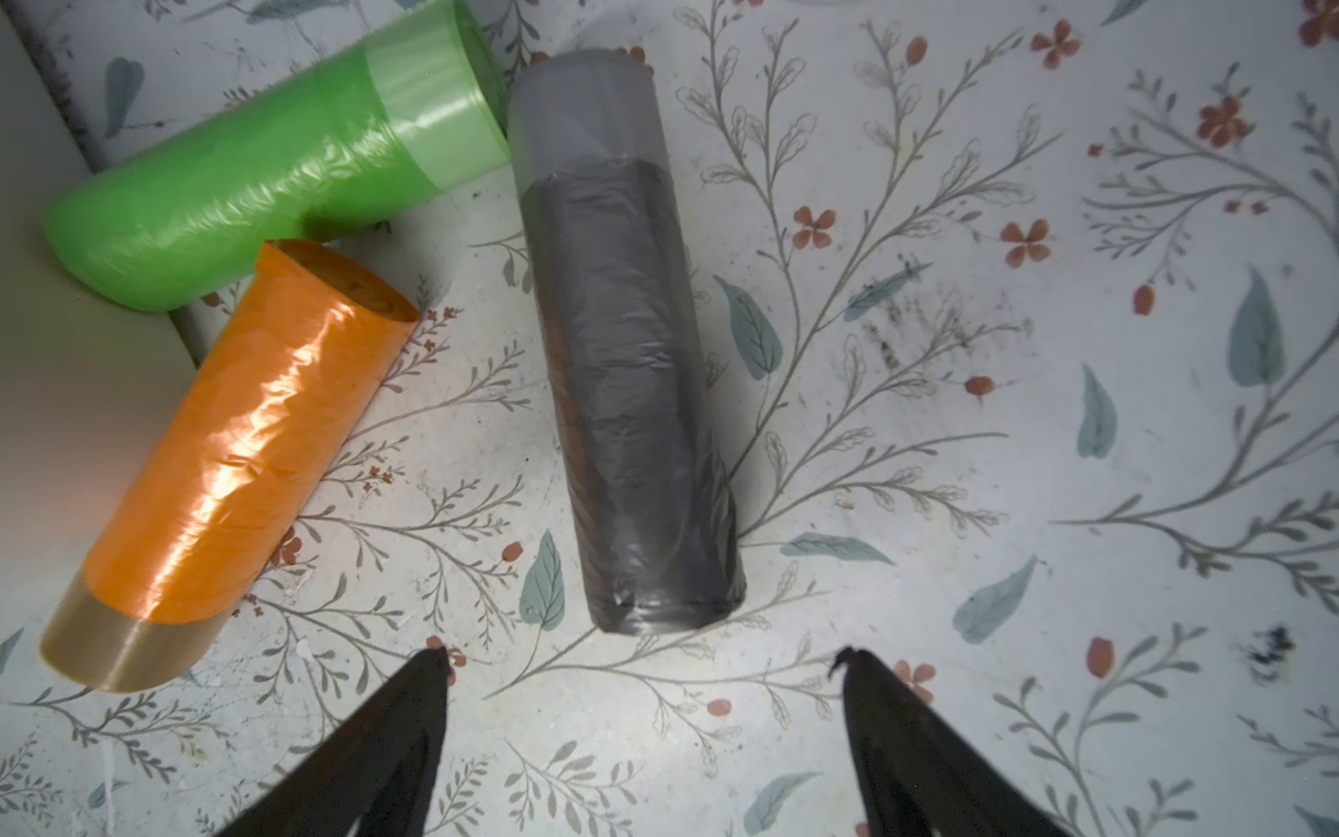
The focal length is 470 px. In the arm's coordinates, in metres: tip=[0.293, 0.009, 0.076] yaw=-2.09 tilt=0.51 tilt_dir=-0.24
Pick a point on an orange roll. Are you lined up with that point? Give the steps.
Orange roll: pixel (246, 450)
Spot straight below the gripper: (666, 622)
Offset right in the picture ~ -0.125 m
Offset up in the picture ~ 0.039 m
Picture right, in the arm's axes = (cos(yaw), sin(yaw)) = (cos(-2.09), sin(-2.09)) = (-0.496, -0.868)
Picture up, in the arm's axes = (-sin(yaw), cos(yaw)) = (0.868, -0.496)
Move = offset right * picture right + offset up * picture up = -0.125 * (-0.496, -0.868) + 0.039 * (0.868, -0.496) = (0.096, 0.089) m
Goal = tip + move = (0.293, 0.009) + (0.096, 0.089) = (0.389, 0.098) m
Distance to move = sqrt(0.096**2 + 0.089**2) = 0.131 m
Lined up (within 0.02 m)? 0.131 >= 0.02, so no
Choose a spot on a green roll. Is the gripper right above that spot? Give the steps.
Green roll: pixel (275, 167)
Spot straight below the gripper: (666, 622)
Offset right in the picture ~ -0.118 m
Offset up in the picture ~ 0.117 m
Picture right, in the arm's axes = (cos(yaw), sin(yaw)) = (cos(-2.09), sin(-2.09)) = (-0.496, -0.868)
Picture up, in the arm's axes = (-sin(yaw), cos(yaw)) = (0.868, -0.496)
Move = offset right * picture right + offset up * picture up = -0.118 * (-0.496, -0.868) + 0.117 * (0.868, -0.496) = (0.160, 0.044) m
Goal = tip + move = (0.293, 0.009) + (0.160, 0.044) = (0.453, 0.053) m
Distance to move = sqrt(0.160**2 + 0.044**2) = 0.166 m
Lined up (within 0.02 m)? 0.166 >= 0.02, so no
